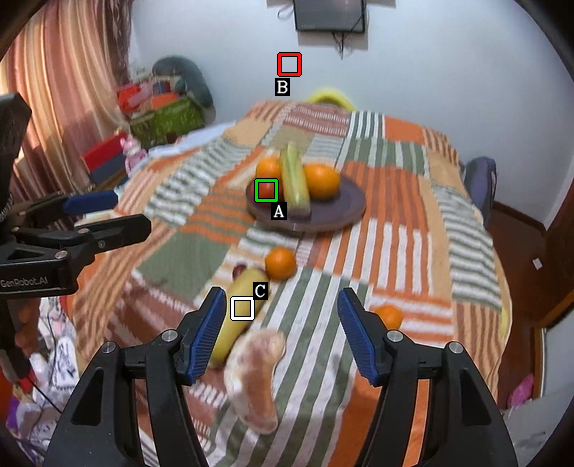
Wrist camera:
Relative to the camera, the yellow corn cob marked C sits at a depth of 20 cm.
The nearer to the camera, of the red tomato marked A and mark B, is the red tomato marked A.
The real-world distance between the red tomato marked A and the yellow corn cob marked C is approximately 16 cm.
